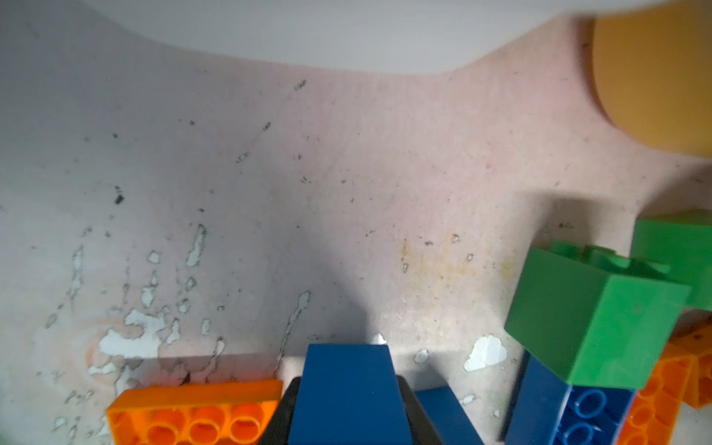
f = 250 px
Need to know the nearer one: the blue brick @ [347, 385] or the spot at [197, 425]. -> blue brick @ [347, 385]
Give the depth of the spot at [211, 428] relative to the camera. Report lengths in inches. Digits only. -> 4.1
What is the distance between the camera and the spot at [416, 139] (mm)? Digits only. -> 89
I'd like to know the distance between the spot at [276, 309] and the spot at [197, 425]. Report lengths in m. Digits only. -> 0.056
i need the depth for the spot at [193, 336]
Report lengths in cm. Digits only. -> 9.9
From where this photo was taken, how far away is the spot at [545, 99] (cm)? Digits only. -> 9.0
